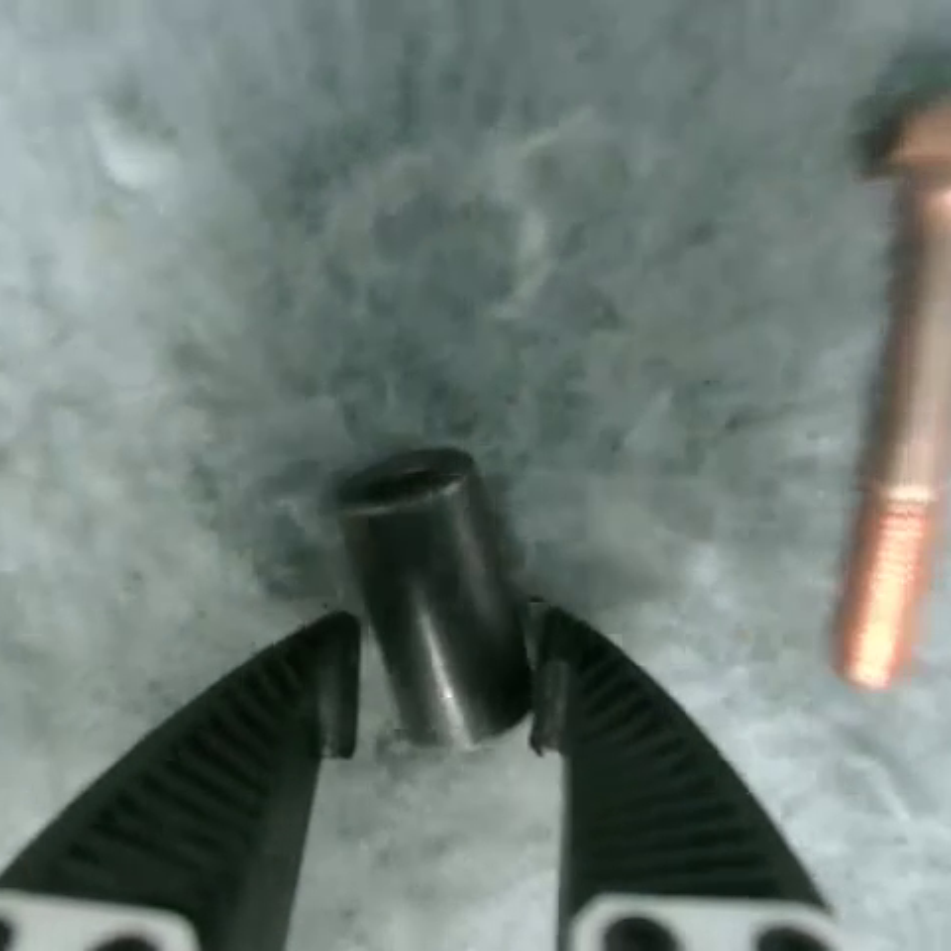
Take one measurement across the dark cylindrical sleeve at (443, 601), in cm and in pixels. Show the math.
Physical span ≈ 3.7 cm
Edges: (396, 455), (488, 737)
Span in the image = √((488 − 396)² + (737 − 455)²) = 297 px
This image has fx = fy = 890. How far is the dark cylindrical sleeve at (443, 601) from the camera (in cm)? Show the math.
Depth = focal length × physical span ÷ span in the image = 890 × 3.7 ÷ 297 = 11.1 cm
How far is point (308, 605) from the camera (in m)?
0.121
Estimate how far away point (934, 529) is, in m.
0.111
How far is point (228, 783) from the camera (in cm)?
9.2
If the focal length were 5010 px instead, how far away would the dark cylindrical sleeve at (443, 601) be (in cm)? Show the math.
Depth = focal length × physical span ÷ span in the image = 5010 × 3.7 ÷ 297 = 62.4 cm
